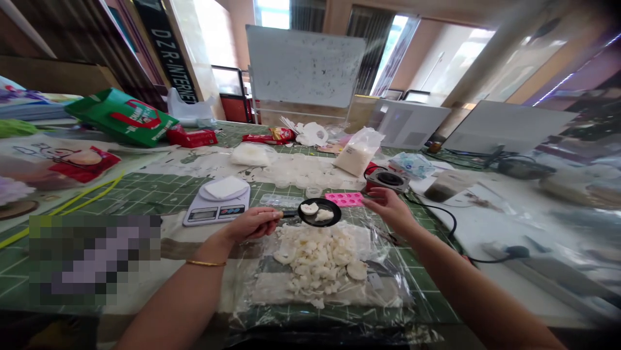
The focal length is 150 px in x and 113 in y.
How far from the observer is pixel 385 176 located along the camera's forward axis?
1.750ft

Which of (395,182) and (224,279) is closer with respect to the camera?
(224,279)

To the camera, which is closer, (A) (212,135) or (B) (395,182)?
(B) (395,182)

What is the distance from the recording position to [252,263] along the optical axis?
1.004 ft

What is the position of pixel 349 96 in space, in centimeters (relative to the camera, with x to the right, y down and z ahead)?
(44.1, -130.8, 187.9)

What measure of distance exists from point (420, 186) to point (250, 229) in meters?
0.669

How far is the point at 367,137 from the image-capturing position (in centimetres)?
57.0

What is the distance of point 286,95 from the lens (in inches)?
74.69

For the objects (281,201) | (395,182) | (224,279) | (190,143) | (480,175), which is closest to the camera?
(224,279)

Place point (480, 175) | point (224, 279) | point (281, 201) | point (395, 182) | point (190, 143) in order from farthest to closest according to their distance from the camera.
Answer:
point (480, 175)
point (190, 143)
point (395, 182)
point (281, 201)
point (224, 279)

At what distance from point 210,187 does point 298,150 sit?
50.8 cm

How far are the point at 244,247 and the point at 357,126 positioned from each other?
8.765 ft

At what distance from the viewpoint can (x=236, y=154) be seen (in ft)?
2.018

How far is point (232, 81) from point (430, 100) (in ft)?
10.301

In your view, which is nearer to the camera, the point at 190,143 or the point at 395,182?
the point at 395,182

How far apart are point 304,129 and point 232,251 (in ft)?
2.951

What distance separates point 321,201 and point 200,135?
28.99 inches

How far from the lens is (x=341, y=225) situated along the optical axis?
0.400 m

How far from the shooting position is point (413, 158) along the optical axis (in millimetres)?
655

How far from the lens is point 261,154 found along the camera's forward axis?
662 millimetres

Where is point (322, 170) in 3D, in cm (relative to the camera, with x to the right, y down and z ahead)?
(3.8, -3.3, 64.2)

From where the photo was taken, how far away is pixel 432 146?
1.064m

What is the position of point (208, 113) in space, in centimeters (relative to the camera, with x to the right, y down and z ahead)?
(-72.1, -56.6, 104.0)
